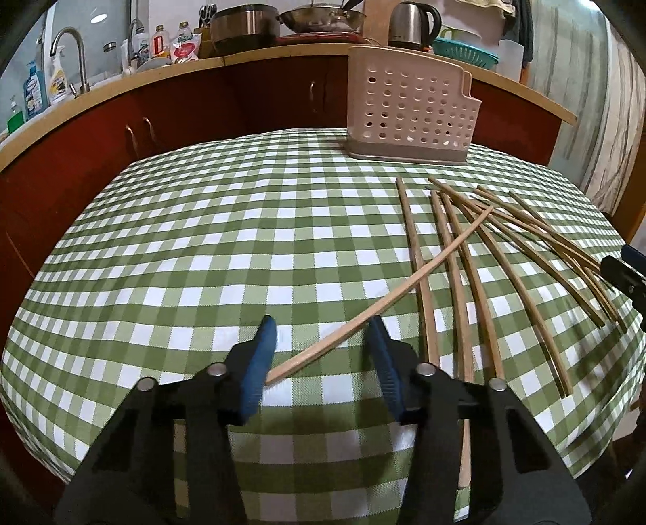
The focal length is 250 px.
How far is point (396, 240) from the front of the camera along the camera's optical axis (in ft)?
0.59

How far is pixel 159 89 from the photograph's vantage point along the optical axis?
41.4cm

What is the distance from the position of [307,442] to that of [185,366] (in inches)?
2.86

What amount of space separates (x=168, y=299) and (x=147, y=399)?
94mm

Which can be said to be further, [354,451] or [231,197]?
[231,197]

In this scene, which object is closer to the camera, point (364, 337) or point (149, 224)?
point (364, 337)

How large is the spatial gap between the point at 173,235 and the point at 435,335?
0.21 m

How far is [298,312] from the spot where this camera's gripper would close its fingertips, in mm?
15

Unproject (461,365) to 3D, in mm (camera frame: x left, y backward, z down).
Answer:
(-71, -106, 54)

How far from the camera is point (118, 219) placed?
0.685ft

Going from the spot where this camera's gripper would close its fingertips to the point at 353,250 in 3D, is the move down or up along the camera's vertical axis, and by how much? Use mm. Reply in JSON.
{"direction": "up", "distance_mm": 42}

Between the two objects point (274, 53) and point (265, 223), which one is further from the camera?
point (274, 53)

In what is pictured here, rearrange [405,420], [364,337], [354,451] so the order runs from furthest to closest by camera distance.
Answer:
[364,337]
[354,451]
[405,420]

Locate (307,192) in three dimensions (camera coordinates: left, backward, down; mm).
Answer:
(15, -228, -64)

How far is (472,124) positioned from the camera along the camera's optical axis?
0.858ft

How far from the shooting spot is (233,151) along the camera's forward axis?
321mm

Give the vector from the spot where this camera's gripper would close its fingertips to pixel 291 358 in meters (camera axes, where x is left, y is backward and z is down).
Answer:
(0.016, 0.015, 0.013)

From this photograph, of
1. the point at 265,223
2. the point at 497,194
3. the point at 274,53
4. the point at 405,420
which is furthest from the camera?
the point at 274,53

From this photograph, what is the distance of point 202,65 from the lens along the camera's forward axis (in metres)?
0.50

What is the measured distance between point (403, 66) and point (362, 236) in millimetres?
208

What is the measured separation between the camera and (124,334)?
11.5 centimetres

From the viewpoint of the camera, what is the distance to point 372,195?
0.23m

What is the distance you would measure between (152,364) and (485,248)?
0.25 meters

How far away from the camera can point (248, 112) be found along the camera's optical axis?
70.4 centimetres

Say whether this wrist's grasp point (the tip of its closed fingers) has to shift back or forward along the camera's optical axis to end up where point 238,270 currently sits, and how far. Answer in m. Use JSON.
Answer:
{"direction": "forward", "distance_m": 0.025}

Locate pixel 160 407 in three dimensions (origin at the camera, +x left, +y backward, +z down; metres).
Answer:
(0.052, -0.056, 0.047)
